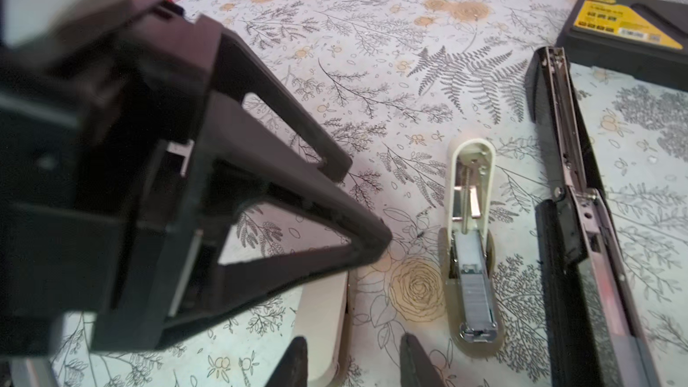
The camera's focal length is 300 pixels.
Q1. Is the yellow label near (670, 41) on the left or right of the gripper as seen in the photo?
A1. right

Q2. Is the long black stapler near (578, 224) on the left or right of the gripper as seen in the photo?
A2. right

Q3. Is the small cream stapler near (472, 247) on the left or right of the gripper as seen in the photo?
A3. right

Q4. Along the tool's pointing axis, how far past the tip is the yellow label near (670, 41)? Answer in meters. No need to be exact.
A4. ~0.20 meters

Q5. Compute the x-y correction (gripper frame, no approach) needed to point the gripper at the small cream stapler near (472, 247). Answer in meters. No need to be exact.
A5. 0.07 meters right; 0.02 meters down

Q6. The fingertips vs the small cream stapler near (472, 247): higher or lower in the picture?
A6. lower

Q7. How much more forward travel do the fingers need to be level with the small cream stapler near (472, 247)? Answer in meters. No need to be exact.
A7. ~0.08 meters

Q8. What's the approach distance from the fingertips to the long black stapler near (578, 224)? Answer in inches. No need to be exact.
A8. ~3 inches

